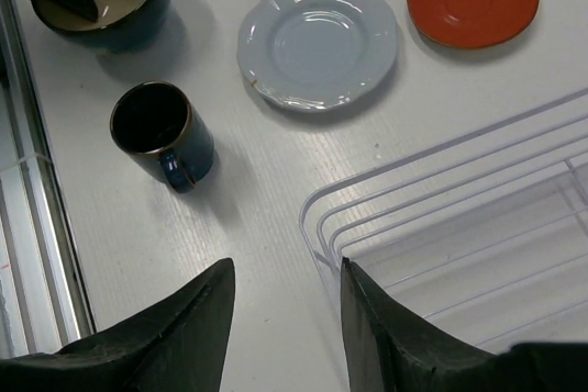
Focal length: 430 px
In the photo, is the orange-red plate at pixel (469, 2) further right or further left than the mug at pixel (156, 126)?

Right.

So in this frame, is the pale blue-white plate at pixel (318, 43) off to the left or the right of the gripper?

Right.

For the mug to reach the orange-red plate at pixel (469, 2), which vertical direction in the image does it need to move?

Up.

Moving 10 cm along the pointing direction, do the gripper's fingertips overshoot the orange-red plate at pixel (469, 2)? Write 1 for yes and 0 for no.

0

